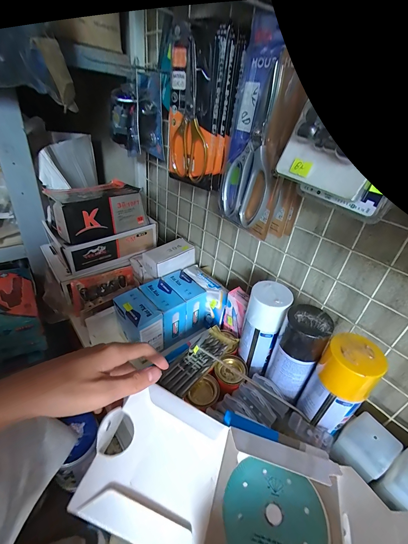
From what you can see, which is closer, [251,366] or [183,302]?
[251,366]

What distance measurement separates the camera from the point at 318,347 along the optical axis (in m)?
0.335

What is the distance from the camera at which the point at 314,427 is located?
0.362 metres

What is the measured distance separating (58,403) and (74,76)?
0.684 meters

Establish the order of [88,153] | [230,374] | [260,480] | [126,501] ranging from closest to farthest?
[126,501]
[260,480]
[230,374]
[88,153]

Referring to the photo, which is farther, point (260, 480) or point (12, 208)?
point (12, 208)

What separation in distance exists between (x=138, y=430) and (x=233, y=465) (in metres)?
0.119

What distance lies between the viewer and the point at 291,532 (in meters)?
0.252

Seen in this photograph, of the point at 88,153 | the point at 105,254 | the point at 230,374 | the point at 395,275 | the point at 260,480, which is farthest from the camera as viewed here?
the point at 88,153

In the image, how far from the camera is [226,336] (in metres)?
0.482

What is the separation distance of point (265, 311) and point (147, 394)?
0.196 meters

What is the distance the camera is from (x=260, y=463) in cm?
29.7

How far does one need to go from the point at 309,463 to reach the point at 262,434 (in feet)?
0.193

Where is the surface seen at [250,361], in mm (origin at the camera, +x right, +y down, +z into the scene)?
(81, 157, 443)

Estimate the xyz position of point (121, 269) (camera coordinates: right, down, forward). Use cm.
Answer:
(-19.8, -0.6, 60.9)

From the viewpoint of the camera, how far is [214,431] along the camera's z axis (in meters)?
0.314

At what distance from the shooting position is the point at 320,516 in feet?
0.856

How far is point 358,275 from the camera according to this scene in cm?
37.9

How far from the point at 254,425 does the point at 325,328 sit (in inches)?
6.19

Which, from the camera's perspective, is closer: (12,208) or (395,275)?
(395,275)

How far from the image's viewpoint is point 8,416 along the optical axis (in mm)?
216

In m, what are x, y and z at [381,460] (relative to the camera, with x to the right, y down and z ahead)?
(0.221, 0.235, 0.316)

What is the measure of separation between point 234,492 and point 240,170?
0.409 meters
